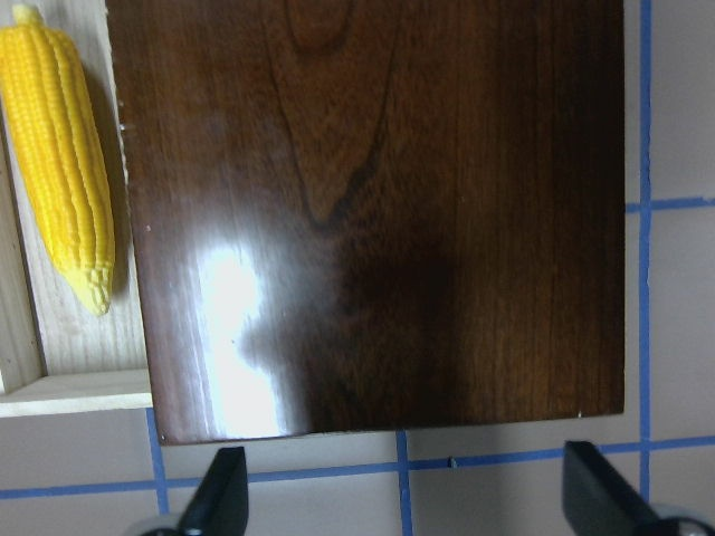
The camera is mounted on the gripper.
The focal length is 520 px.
left or right of the jaws: the corn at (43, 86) Left
Give the depth of the corn relative to the camera. Measure in metres. Roughly is fine. 0.35m
Would you say the end effector should go up or down, in its camera view, to point directly at the corn? Up
